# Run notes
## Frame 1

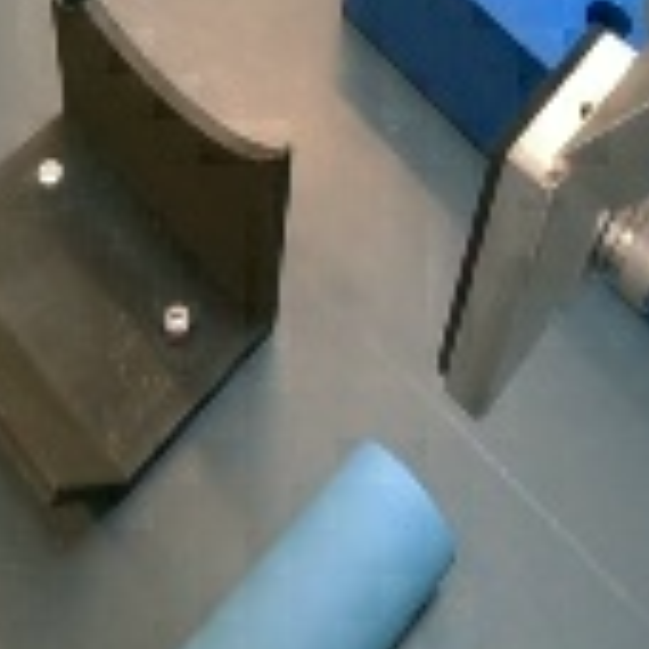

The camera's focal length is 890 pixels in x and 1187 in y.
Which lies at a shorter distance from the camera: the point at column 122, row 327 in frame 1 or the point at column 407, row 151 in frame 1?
the point at column 122, row 327 in frame 1

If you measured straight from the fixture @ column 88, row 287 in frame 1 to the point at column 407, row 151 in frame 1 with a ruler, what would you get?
14.7 cm

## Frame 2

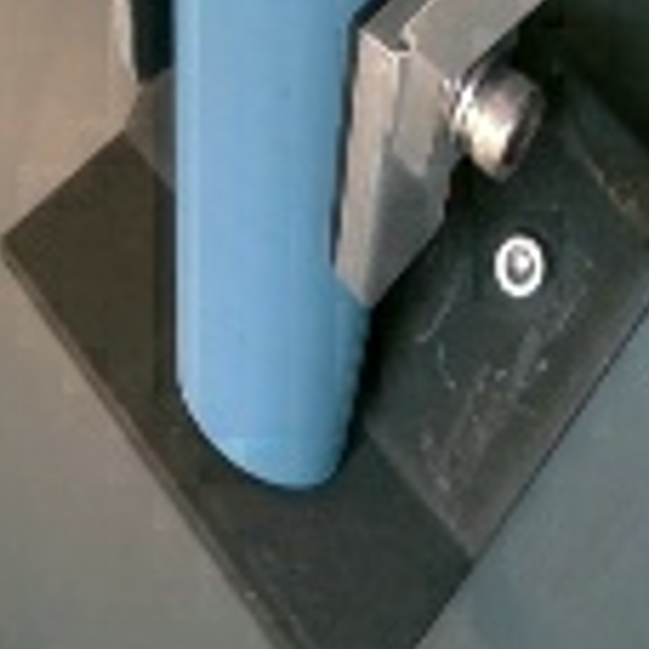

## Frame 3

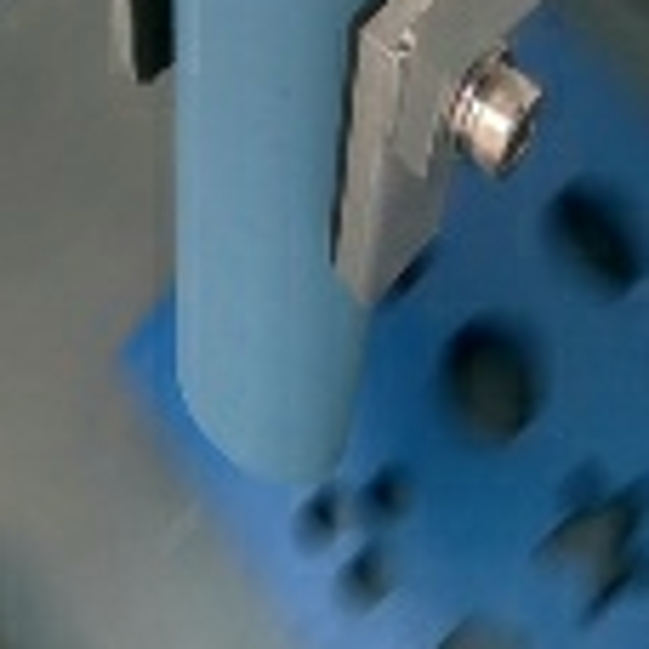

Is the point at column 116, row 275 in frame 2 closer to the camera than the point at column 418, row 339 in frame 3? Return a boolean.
true

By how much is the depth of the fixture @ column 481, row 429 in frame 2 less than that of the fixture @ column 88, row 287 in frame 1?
13.7 cm

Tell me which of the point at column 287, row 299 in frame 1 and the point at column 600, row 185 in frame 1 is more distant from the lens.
the point at column 287, row 299 in frame 1

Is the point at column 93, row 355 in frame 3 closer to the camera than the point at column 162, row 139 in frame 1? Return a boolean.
false

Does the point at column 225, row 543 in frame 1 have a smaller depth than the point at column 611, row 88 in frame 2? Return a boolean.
false

